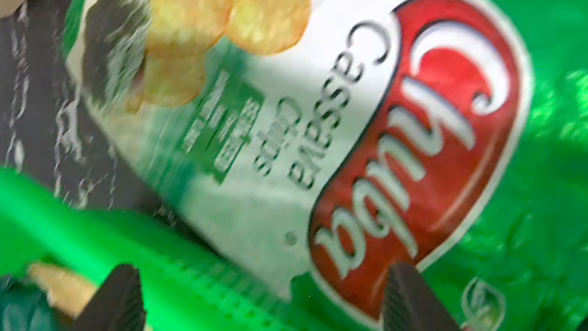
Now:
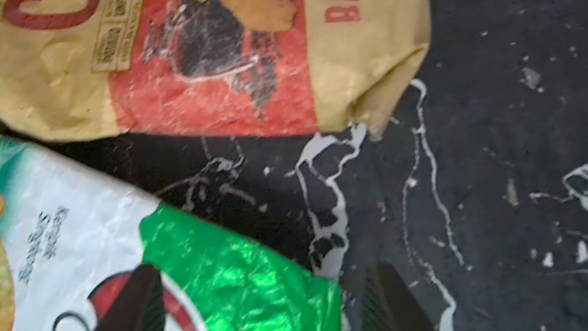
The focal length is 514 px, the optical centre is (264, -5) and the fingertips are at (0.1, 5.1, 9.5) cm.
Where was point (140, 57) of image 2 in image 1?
out of view
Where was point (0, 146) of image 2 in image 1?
out of view
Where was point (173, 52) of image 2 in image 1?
out of view
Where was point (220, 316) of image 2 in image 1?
[548, 53]
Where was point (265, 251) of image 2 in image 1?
out of view
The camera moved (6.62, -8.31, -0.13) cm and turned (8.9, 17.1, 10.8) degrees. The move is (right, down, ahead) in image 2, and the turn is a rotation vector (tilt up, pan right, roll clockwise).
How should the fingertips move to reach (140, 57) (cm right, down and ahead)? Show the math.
Same point in image 1: out of view, so can't triangulate
Depth: about 21.9 cm
Right of the camera = (x - centre x) * depth / focal length = (140 - 264) * 21.9 / 514 = -5.3 cm
Down from the camera = (y - centre y) * depth / focal length = (57 - (-5)) * 21.9 / 514 = 2.6 cm
Offset = (right, down, depth) - fingertips = (-5.3, 2.6, 21.9) - (0.1, 5.1, 9.5) = (-5.4, -2.5, 12.4) cm
Between the fingers? no
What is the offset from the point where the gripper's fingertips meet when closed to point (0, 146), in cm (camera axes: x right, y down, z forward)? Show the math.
Same point in image 1: out of view, so can't triangulate
Depth: about 23.6 cm
Right of the camera: about -12.1 cm
Down from the camera: about 6.5 cm
Offset = (right, down, depth) - fingertips = (-12.1, 6.5, 23.6) - (0.1, 5.1, 9.5) = (-12.2, 1.4, 14.1) cm
Between the fingers? no
